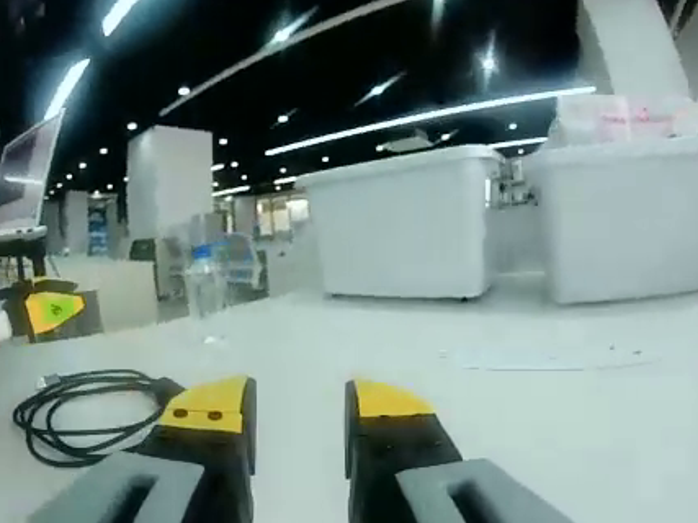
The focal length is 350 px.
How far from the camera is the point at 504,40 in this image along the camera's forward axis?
2908mm

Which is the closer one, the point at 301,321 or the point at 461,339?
the point at 461,339

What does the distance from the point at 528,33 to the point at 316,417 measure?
3998mm

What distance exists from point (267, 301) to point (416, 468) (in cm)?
72.9

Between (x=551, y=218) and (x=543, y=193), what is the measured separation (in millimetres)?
42

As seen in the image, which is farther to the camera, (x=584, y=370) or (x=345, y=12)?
(x=345, y=12)

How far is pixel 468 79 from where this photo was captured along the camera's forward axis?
380.5cm

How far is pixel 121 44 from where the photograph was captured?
2.439 meters

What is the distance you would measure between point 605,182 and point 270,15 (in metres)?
3.162

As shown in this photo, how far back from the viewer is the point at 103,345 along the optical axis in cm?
41.2

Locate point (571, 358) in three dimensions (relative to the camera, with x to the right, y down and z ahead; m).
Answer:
(0.245, 0.114, 0.314)

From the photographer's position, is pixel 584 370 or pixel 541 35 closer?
pixel 584 370

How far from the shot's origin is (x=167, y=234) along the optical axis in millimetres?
4133

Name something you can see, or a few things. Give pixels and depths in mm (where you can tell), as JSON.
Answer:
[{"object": "black data cable", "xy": [92, 412]}, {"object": "clear water bottle", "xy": [206, 286]}, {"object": "white desktop", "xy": [558, 409], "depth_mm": 229}]

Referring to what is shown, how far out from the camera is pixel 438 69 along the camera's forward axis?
362.4 cm

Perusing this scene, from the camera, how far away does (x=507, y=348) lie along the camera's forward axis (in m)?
0.381

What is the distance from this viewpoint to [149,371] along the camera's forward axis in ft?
1.140

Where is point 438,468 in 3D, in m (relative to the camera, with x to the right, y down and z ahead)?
(0.019, 0.043, 0.060)
